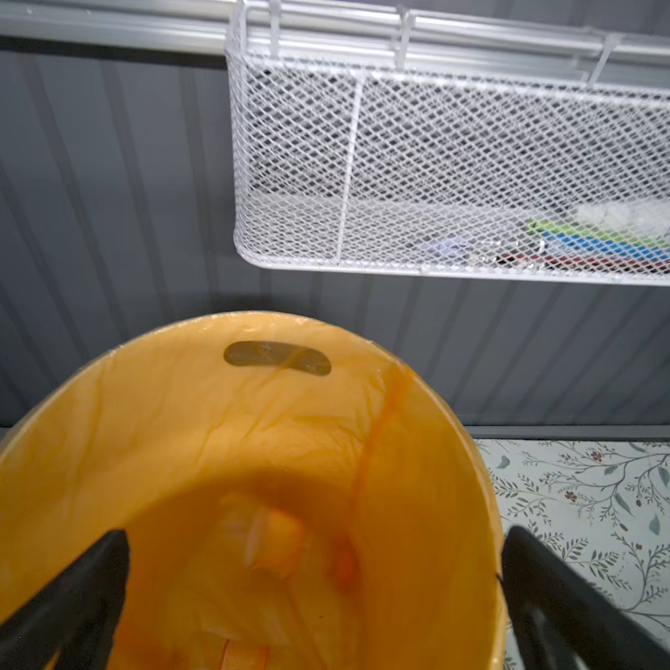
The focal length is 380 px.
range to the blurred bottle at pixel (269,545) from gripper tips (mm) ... 288
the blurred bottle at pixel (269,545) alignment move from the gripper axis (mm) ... 39 left and 233 down
